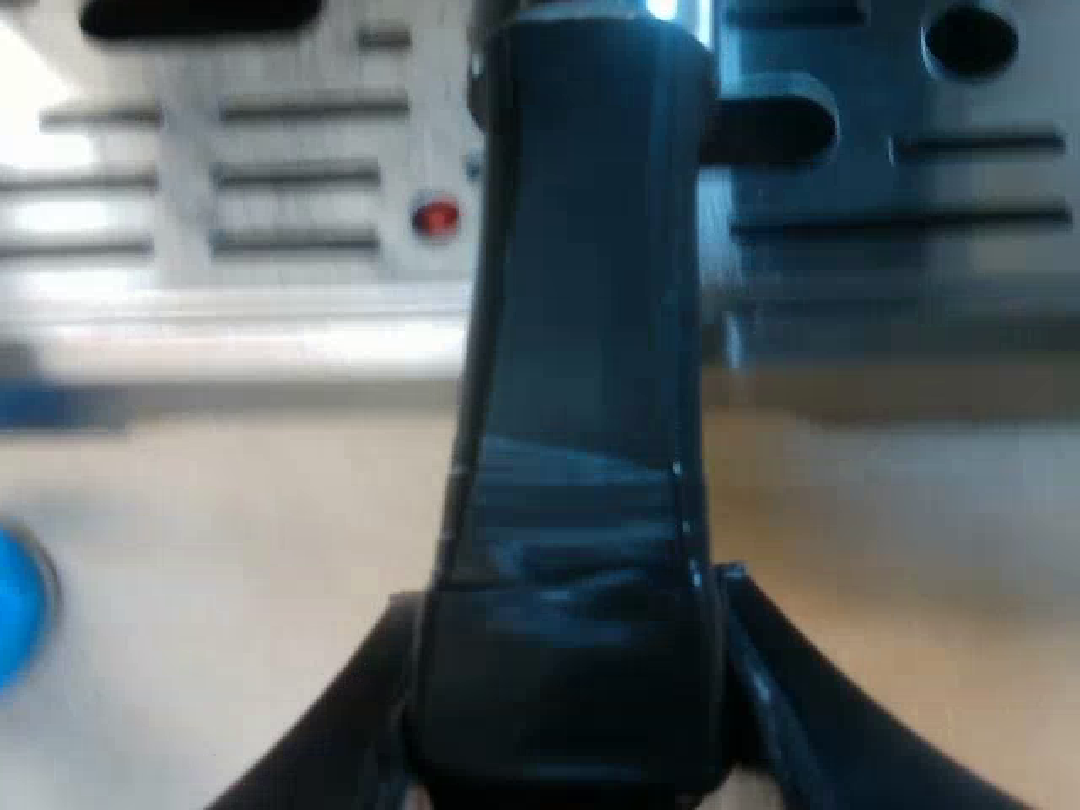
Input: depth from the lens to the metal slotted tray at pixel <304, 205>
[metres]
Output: 0.223 meters
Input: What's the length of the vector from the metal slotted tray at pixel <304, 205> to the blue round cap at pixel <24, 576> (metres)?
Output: 0.122 meters
